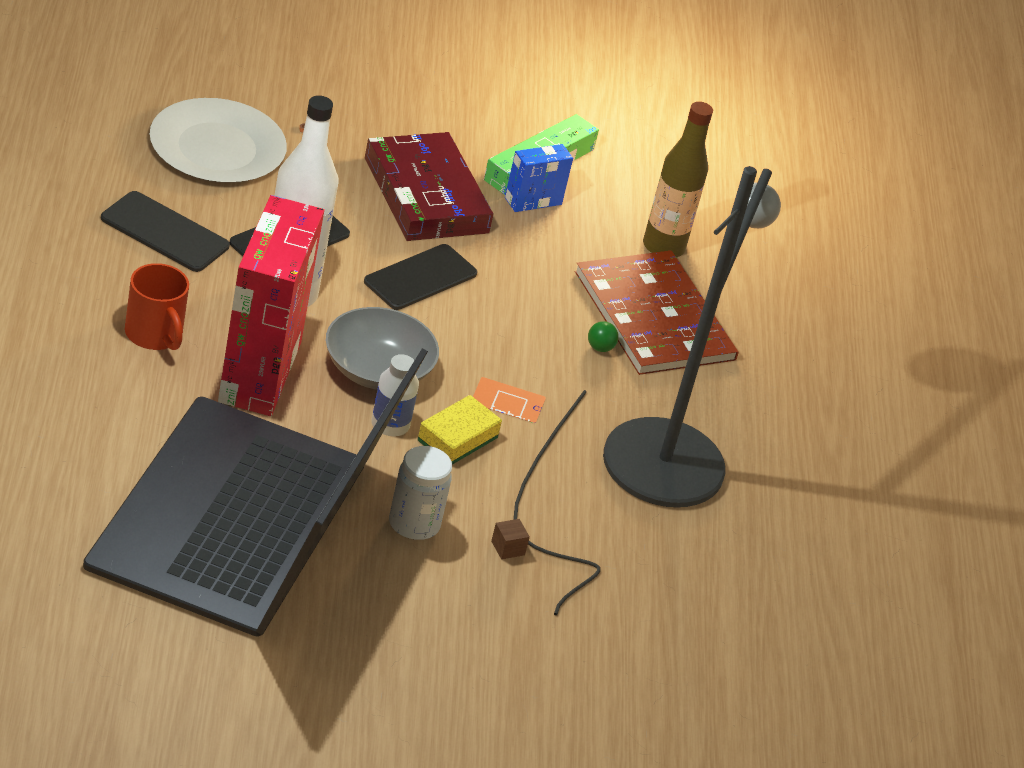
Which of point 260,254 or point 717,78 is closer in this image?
point 260,254

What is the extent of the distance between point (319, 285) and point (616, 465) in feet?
1.511

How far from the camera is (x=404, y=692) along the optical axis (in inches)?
127.57

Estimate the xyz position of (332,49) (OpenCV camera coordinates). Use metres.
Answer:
(-0.257, -0.479, 4.139)

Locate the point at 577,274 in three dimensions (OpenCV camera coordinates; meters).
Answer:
(0.087, -0.146, 3.854)

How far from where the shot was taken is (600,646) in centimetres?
334.9

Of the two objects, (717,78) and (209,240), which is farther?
(717,78)

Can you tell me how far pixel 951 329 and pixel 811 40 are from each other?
0.662m

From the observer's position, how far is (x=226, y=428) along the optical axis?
349.2cm

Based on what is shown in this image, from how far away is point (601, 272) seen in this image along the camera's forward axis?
3.843 meters

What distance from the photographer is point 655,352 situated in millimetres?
3739

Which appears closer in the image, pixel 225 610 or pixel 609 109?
pixel 225 610

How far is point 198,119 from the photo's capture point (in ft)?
12.953

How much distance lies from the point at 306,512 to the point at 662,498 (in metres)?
0.445

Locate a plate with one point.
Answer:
(218, 139)

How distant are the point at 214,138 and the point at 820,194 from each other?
859 millimetres

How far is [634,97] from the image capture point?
4.186 metres

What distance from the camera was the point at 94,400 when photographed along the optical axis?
11.496 feet
